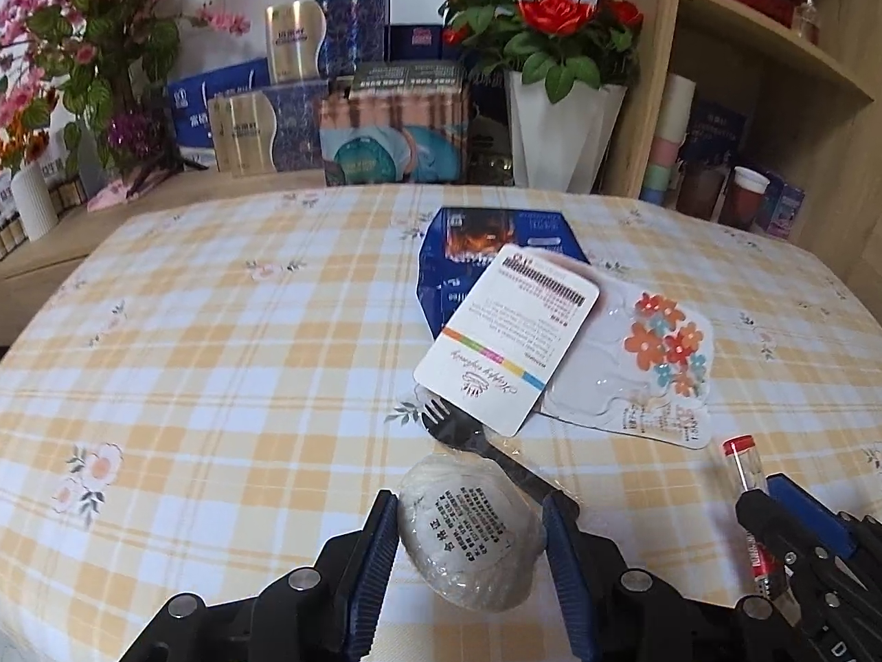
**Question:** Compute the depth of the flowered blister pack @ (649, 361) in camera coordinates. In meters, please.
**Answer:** 0.265

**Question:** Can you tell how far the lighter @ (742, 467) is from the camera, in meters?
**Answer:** 0.167

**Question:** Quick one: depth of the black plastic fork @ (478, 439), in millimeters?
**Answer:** 234

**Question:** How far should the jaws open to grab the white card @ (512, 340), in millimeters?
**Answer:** 69

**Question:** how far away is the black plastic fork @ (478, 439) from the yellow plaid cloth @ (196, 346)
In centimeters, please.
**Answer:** 23.0

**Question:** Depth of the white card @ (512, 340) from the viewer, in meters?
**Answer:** 0.244

